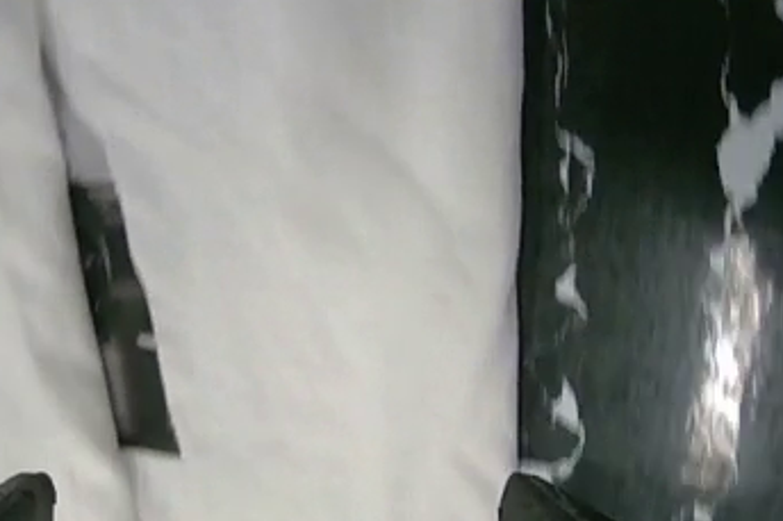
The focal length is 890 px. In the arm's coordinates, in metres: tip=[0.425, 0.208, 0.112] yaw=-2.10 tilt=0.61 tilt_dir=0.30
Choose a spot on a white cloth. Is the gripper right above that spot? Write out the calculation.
White cloth: pixel (272, 7)
Going straight down, the gripper lands at: (462, 283)
Error right in the picture ≈ -0.054 m
Error up in the picture ≈ 0.066 m
Picture right, in the arm's axes = (cos(yaw), sin(yaw)) = (cos(-2.10), sin(-2.10)) = (-0.505, -0.863)
Picture up, in the arm's axes = (-sin(yaw), cos(yaw)) = (0.863, -0.505)
Move = error right × picture right + error up × picture up = -0.054 × (-0.505, -0.863) + 0.066 × (0.863, -0.505) = (0.084, 0.013) m
Goal = tip + move = (0.425, 0.208) + (0.084, 0.013) = (0.509, 0.221) m
Length of the move = √(0.084² + 0.013²) = 0.085 m
Lined up (within 0.02 m)? 0.085 ≥ 0.02, so no
